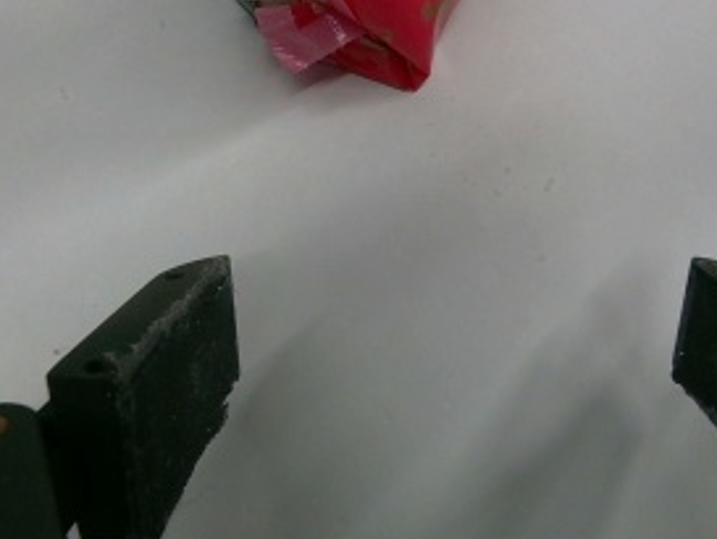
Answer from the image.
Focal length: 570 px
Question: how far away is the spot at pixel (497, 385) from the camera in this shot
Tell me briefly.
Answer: 11.5 cm.

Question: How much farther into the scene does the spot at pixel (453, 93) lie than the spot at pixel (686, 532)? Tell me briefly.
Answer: The spot at pixel (453, 93) is farther by 4.4 cm.

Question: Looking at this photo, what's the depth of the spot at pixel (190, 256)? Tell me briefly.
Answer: About 13.0 cm.

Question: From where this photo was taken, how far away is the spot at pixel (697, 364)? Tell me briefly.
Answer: Maybe 8.6 cm.

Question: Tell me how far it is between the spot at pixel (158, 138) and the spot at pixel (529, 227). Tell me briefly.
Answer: The distance is about 9.2 cm.

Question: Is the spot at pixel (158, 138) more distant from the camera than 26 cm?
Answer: No.

